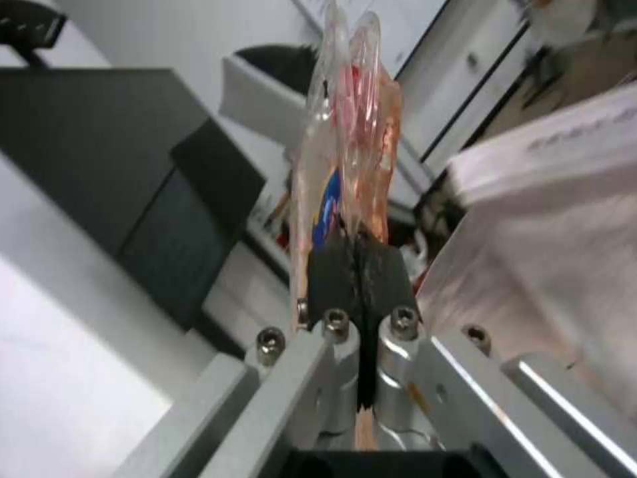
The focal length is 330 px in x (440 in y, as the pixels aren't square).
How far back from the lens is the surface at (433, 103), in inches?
105.1 in, roughly.
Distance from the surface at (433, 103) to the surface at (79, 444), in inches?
The distance is about 107.1 in.
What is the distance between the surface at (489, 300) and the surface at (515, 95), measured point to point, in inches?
Close to 113.4 in.
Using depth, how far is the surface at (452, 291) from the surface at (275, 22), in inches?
Just about 102.8 in.
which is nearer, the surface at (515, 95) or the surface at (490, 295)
The surface at (490, 295) sits closer.
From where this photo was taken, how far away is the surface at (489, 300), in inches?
Close to 12.2 in.
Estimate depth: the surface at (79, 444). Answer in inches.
About 32.4 in.
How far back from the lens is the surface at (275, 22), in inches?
It's roughly 99.0 in from the lens.
